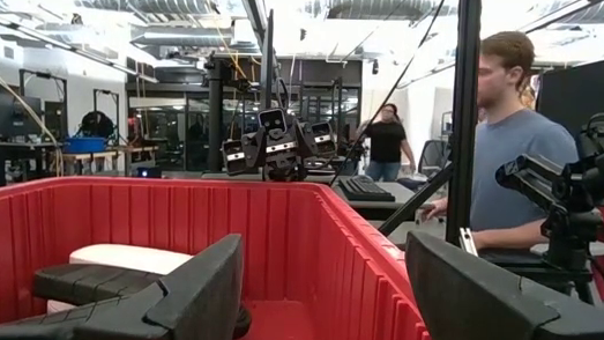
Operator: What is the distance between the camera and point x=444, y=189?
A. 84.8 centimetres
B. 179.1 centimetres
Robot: A. 84.8 centimetres
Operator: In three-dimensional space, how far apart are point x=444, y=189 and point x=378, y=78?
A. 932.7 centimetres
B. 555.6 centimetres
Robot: B. 555.6 centimetres
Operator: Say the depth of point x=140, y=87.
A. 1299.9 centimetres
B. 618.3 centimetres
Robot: B. 618.3 centimetres
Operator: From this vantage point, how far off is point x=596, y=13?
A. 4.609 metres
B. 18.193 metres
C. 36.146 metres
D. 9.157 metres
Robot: A. 4.609 metres
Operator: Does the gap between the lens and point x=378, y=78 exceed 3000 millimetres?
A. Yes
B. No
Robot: A. Yes
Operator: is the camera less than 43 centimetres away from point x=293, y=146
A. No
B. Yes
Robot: A. No
